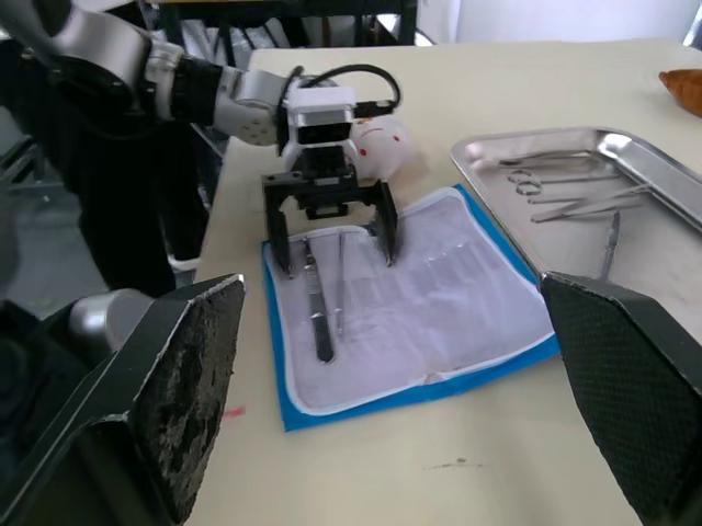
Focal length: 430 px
depth reading for point column 459, row 414: 246 mm
which farther point column 693, row 381 or point column 92, row 23: Point column 92, row 23
closest between point column 215, row 382 and point column 433, row 368: Point column 215, row 382
point column 657, row 174 distance from viewpoint: 399 mm
